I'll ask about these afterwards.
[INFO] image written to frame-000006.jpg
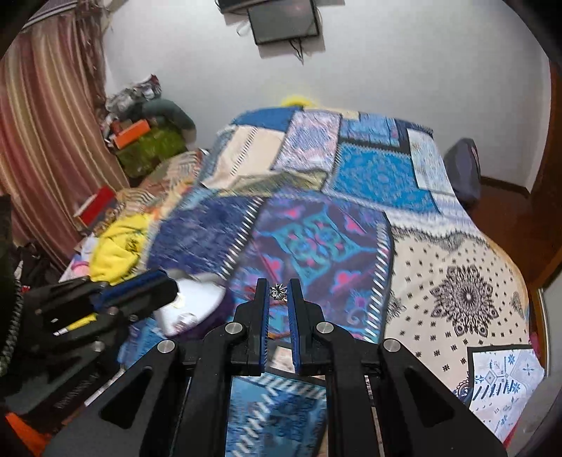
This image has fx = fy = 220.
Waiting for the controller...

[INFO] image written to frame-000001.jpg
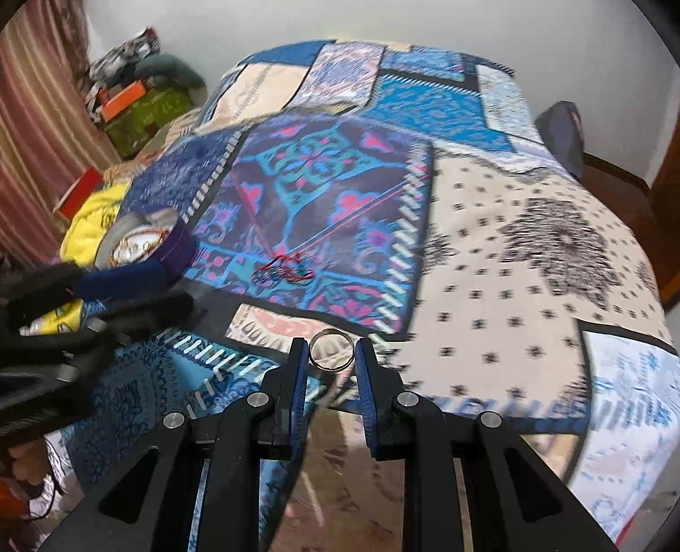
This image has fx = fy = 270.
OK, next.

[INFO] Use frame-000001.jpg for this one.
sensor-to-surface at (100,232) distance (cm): 39.2
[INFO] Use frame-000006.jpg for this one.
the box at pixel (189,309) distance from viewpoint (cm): 22.5
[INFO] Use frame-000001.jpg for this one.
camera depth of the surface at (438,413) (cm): 6.8
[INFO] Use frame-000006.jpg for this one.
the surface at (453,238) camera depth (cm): 25.1
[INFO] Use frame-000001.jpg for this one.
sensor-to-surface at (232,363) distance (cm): 15.0
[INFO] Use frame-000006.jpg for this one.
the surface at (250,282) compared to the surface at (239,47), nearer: surface at (250,282)
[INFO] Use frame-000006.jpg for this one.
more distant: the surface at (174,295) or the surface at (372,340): surface at (372,340)
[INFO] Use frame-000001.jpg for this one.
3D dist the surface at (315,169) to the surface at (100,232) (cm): 49.2
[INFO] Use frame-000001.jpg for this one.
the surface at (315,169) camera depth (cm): 22.1
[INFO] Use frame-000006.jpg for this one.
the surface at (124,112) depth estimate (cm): 114.6
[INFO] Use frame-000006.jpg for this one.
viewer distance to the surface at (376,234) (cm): 28.0
